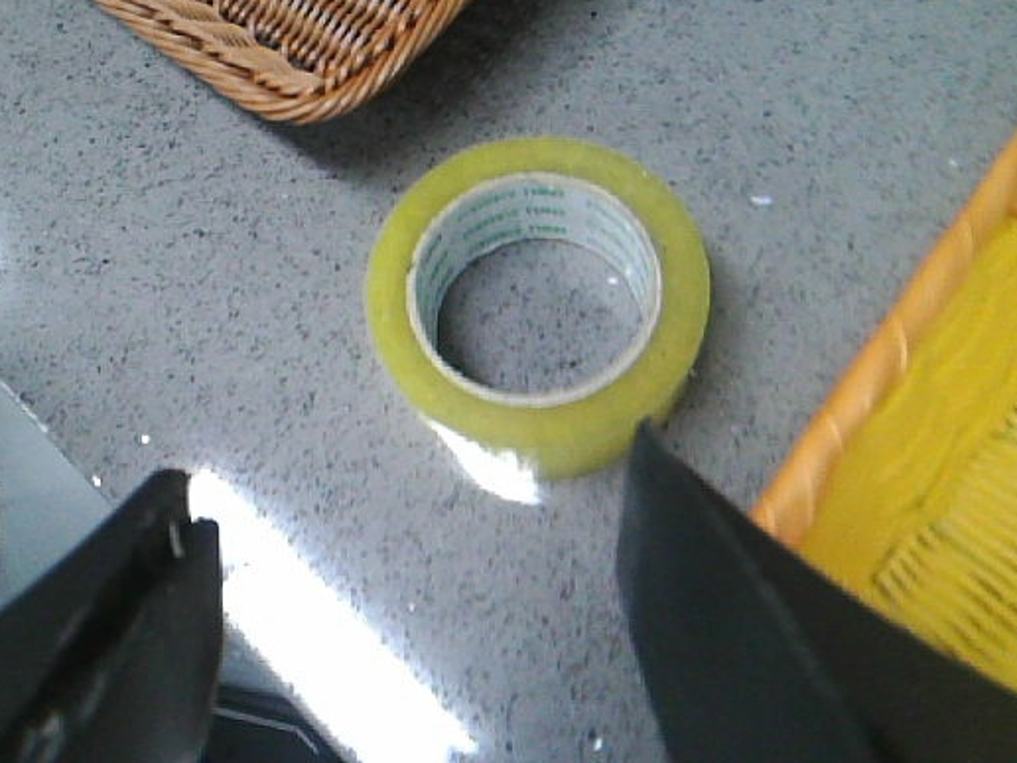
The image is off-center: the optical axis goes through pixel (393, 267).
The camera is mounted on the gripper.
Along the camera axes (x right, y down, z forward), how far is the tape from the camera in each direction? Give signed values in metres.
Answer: (0.044, -0.027, 0.336)
